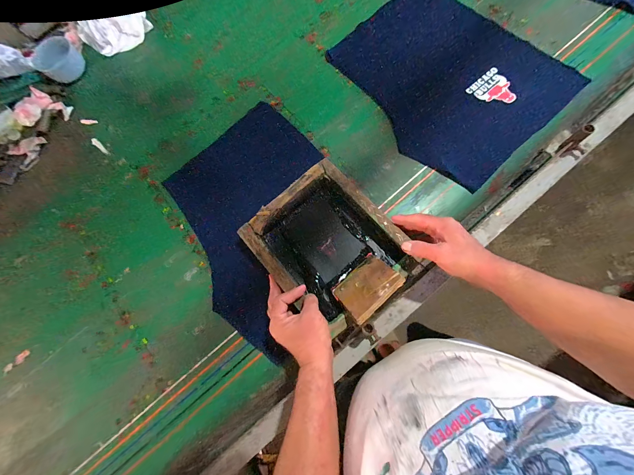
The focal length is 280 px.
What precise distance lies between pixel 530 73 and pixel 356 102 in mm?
357

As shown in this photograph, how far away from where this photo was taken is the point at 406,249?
440 millimetres

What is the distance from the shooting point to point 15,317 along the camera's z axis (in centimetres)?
66.1

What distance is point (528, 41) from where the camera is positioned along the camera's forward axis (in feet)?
1.936

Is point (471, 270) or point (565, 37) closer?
point (471, 270)

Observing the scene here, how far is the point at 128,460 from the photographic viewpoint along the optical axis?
1.730ft

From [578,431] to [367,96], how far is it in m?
0.633

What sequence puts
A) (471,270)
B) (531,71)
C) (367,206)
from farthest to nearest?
1. (531,71)
2. (367,206)
3. (471,270)

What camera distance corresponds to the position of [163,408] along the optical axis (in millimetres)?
524

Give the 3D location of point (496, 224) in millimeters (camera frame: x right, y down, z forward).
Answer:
(339, -25, 523)

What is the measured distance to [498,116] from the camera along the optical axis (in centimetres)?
57.6

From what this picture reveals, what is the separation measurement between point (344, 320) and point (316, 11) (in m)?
0.755

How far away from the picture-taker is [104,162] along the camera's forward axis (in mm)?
682

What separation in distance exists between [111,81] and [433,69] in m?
0.809

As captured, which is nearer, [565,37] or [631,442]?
[631,442]

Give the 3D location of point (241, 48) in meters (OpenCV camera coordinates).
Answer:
(-0.189, -0.474, 0.693)

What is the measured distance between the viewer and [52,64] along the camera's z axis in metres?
0.716

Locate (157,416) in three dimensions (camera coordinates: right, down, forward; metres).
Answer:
(-0.302, 0.339, 0.523)

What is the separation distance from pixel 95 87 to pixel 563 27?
111.3 cm

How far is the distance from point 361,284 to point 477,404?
0.227 meters

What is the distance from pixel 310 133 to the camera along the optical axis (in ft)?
2.050

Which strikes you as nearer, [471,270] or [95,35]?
[471,270]

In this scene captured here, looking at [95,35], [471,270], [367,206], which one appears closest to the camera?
[471,270]
